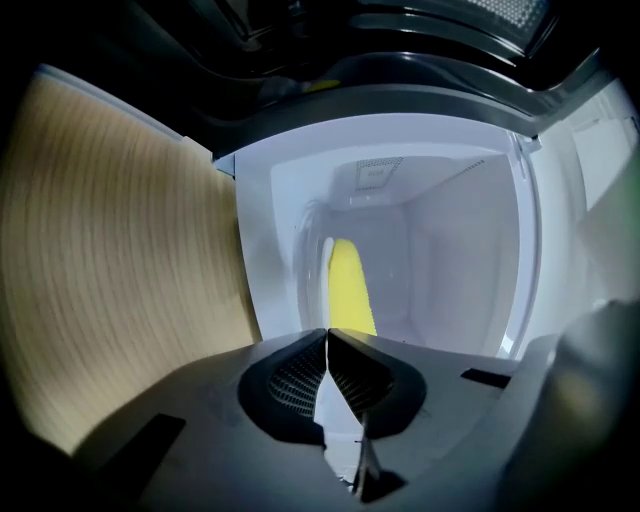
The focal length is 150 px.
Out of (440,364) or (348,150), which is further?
(348,150)

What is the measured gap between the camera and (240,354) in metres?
0.064

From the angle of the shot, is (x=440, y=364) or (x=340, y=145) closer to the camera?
(x=440, y=364)

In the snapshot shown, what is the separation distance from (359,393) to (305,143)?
0.143 metres

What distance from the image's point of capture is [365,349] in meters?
0.071

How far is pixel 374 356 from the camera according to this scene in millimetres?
63

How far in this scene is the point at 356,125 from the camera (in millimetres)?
58

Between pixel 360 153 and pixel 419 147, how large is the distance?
35mm

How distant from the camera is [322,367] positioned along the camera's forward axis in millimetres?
98

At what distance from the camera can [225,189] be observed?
3.27 inches

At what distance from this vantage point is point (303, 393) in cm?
7.6

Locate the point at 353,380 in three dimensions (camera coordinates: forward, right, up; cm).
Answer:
(7.4, 1.9, -7.5)

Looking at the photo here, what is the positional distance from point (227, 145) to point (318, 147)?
49 millimetres

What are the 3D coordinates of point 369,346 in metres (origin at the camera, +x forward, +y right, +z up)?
(0.073, 0.026, -0.050)

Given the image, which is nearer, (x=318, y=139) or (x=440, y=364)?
(x=440, y=364)

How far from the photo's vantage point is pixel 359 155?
75 mm

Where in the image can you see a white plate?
(312, 263)

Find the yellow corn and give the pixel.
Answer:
[349, 289]

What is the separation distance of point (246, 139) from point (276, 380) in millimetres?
119
